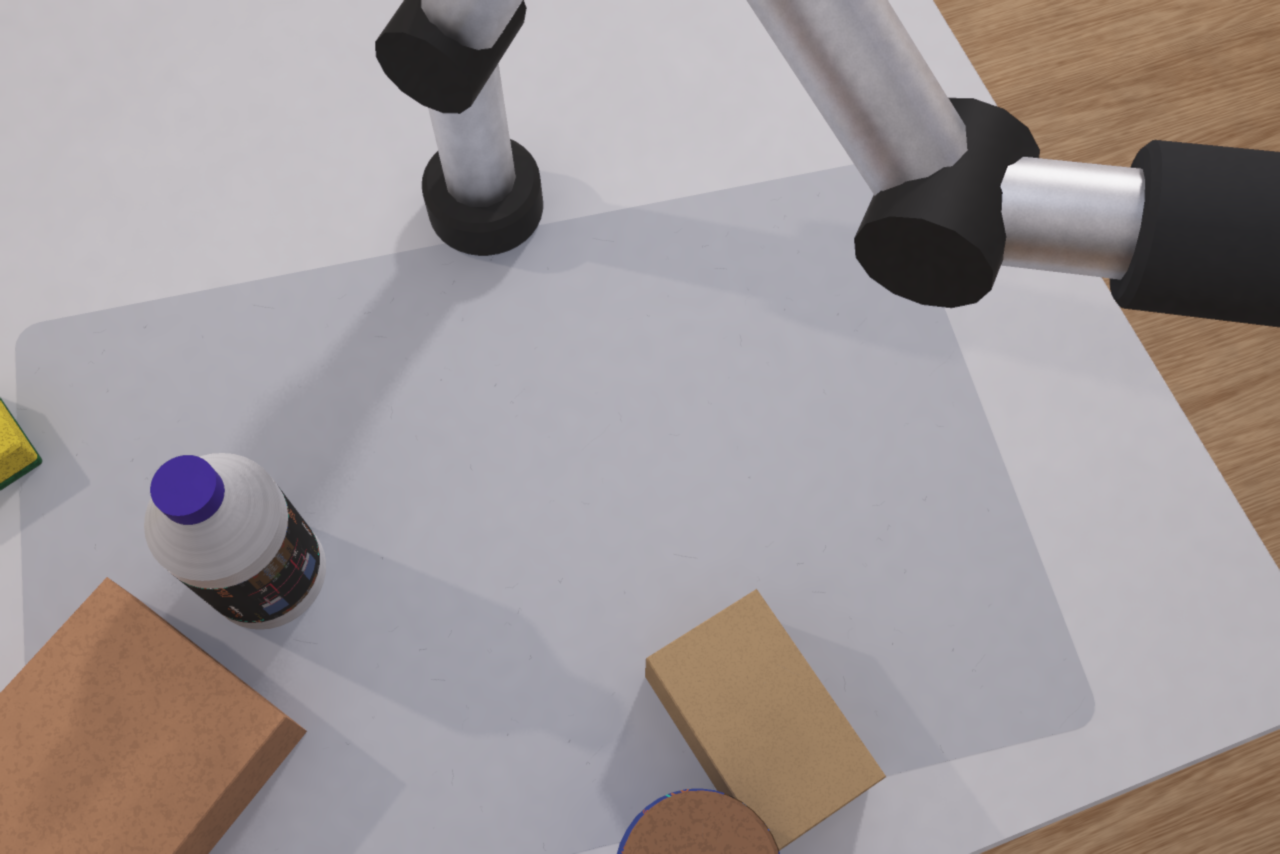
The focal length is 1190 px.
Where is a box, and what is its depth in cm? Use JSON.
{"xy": [761, 719], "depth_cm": 59.9}
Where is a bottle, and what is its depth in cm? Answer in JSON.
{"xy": [234, 539], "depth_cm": 56.9}
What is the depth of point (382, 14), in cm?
83.9
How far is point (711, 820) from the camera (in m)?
0.52
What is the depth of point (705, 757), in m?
0.60
